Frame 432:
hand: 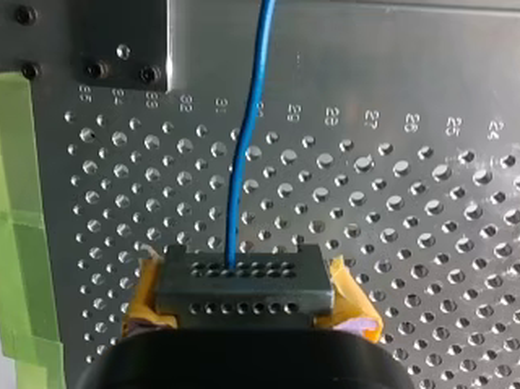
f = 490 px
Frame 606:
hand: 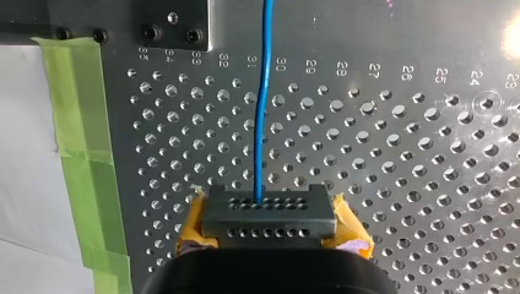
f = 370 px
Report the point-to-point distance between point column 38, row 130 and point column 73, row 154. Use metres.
0.035

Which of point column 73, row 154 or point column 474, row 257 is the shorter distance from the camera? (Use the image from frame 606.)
point column 474, row 257

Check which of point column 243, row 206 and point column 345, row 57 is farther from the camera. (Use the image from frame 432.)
point column 243, row 206

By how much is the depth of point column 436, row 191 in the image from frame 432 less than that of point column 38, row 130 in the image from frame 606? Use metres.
0.045

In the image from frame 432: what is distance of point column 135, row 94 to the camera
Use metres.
0.272

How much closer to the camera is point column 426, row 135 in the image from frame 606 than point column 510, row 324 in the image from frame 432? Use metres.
0.045

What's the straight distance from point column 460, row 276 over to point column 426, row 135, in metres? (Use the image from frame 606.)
0.117

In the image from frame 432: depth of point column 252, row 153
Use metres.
0.278

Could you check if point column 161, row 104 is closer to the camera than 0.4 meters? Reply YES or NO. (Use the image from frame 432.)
YES

